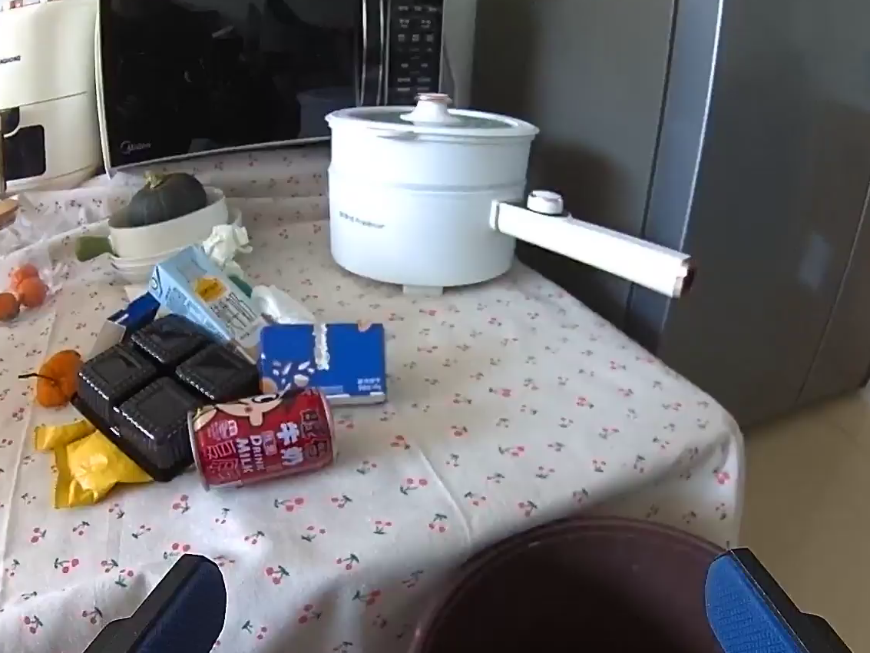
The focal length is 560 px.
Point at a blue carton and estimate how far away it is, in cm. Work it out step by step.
Location: (338, 360)
Edge pixels: (259, 363), (384, 363)
Span in pixels = 384 - 259 = 125 px
Physical span ≈ 9.3 cm
Distance from the camera = focal length × physical span / span in pixels = 560 × 9.3 / 125 = 41.7 cm
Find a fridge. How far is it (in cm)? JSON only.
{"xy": [735, 55], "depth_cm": 47.9}
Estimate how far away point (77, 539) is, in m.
0.281
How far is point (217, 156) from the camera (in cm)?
64.2
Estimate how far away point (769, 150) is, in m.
0.575
